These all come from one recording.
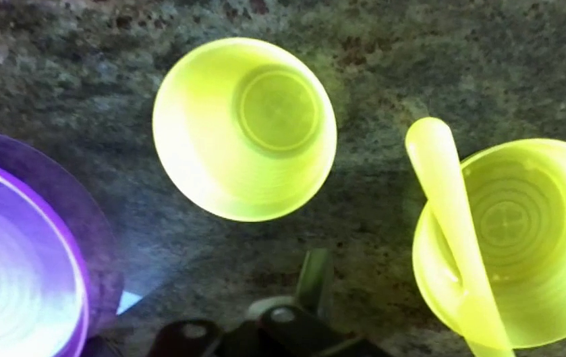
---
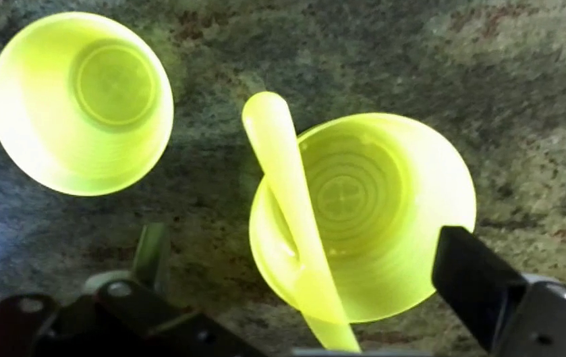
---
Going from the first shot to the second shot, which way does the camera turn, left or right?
Right

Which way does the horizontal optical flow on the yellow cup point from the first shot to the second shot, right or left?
Left

